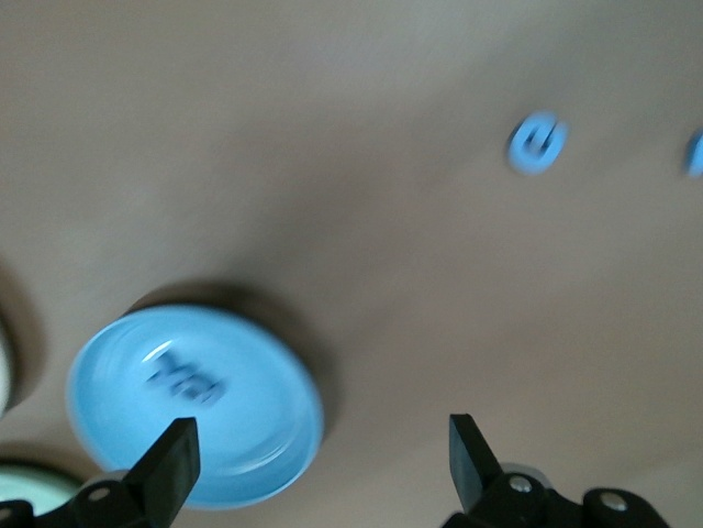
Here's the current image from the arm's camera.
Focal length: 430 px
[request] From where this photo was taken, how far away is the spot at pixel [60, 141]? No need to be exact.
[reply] 11 inches
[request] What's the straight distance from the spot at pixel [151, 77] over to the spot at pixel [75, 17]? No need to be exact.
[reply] 2 inches
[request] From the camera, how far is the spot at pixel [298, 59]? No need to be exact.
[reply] 10 inches
